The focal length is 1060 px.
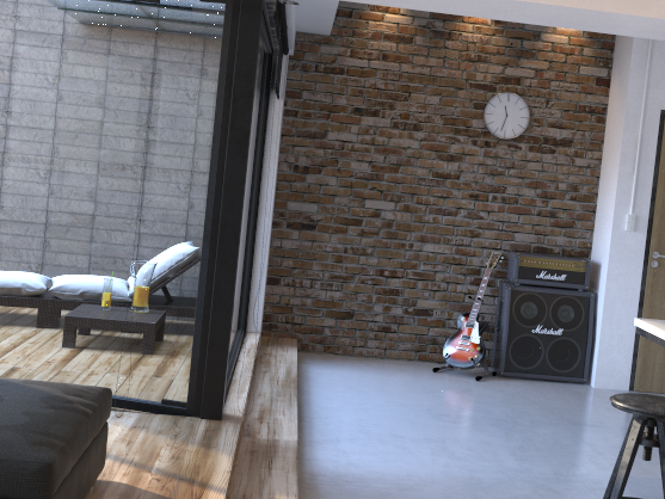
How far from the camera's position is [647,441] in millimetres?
4254

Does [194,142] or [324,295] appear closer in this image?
[194,142]

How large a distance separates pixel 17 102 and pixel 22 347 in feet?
3.97

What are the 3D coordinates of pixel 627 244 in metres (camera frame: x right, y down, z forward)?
(2.20, -0.04, 7.77)

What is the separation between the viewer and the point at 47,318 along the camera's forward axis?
534 cm

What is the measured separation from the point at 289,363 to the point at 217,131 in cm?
254

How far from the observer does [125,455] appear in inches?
174

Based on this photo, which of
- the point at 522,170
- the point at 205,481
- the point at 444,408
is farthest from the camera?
the point at 522,170

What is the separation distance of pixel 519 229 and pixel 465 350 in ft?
3.56

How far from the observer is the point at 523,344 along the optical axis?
311 inches

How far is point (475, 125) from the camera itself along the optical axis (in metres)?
8.12

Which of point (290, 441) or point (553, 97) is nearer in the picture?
point (290, 441)

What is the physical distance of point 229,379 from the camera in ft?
19.9

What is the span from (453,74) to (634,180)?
5.26 feet

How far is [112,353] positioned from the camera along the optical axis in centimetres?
526

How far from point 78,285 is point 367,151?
10.9ft

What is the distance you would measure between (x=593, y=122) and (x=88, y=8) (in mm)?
4370

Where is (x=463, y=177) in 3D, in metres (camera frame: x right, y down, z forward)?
(1.02, -0.56, 8.15)

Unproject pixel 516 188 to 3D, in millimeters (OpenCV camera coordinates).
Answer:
(1435, -480, 8173)

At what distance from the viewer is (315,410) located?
637cm

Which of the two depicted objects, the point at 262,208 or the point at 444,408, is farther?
the point at 262,208

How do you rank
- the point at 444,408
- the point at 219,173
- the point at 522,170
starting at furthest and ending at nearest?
the point at 522,170, the point at 444,408, the point at 219,173

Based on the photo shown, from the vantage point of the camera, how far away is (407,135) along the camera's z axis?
8112 millimetres
